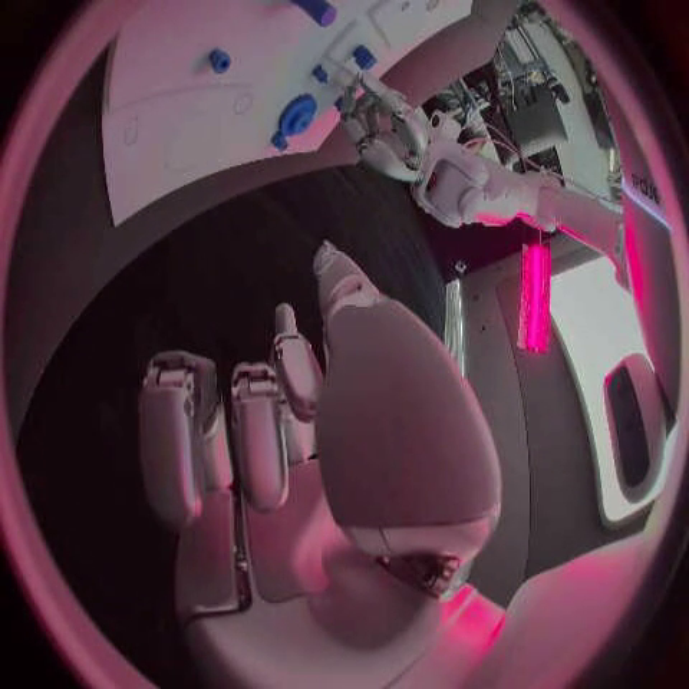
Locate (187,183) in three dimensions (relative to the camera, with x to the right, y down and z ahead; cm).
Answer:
(-18.2, -15.4, 15.8)

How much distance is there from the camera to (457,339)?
2274 millimetres

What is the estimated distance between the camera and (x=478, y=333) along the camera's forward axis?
207.9 cm

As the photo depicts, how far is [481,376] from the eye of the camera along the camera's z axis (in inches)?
70.71

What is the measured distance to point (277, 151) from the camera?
25.8 centimetres

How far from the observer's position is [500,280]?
2.135 meters

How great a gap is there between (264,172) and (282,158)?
0.042 meters

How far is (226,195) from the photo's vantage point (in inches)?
10.59

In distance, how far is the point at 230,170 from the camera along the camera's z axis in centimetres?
22.5

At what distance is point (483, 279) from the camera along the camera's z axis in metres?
2.412

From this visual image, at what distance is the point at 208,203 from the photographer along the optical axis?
243 mm

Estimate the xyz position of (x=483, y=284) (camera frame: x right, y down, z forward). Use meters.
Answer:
(2.140, -0.704, 2.363)

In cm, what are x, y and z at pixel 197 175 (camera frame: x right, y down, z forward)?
(-17.3, -16.5, 16.4)

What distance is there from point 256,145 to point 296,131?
61 mm
